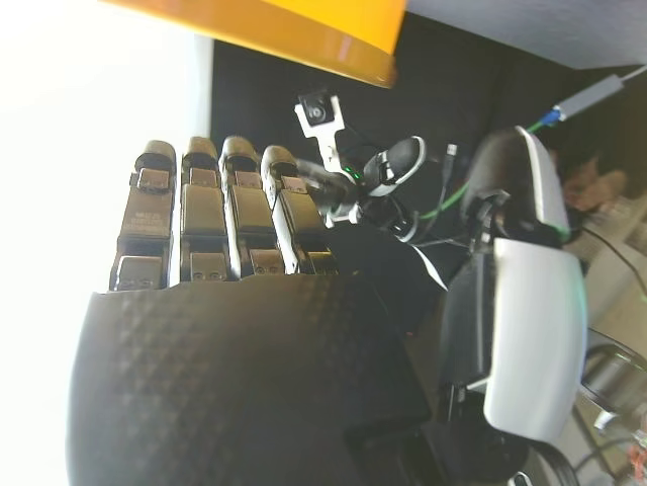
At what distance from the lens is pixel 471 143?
0.803 m

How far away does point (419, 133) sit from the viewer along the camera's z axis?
0.751 m

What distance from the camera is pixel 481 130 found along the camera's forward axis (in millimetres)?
798
